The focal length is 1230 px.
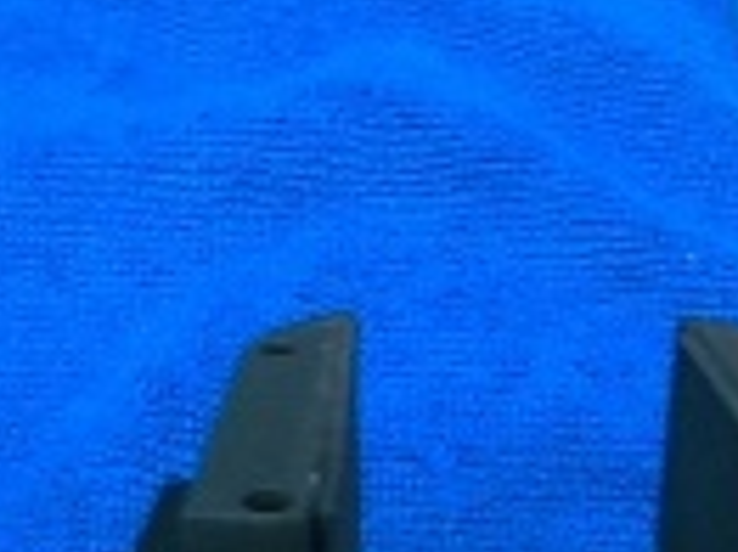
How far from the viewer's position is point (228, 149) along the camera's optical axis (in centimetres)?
19.2

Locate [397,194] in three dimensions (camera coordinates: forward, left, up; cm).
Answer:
(18.6, -0.4, 1.2)

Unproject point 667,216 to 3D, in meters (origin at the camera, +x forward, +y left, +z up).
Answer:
(0.185, -0.045, 0.009)

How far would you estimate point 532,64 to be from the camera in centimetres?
20.5

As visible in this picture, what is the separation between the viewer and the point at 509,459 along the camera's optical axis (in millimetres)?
156

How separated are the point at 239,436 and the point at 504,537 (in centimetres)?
7.0

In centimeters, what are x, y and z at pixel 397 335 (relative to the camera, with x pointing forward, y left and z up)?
(16.9, -0.4, -0.8)

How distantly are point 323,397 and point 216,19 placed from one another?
0.132 meters

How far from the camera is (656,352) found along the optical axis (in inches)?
6.63

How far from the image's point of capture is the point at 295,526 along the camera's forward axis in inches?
2.98

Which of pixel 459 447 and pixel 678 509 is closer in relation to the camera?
pixel 678 509

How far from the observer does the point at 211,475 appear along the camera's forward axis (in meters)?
0.082

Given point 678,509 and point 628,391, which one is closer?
point 678,509

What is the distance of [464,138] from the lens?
194 millimetres

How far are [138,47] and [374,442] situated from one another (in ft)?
0.286

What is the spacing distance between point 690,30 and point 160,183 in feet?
0.311

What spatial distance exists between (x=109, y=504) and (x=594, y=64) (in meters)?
0.109

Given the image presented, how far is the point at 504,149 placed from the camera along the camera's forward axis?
7.56 inches

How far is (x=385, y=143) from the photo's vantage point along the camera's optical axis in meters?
0.193
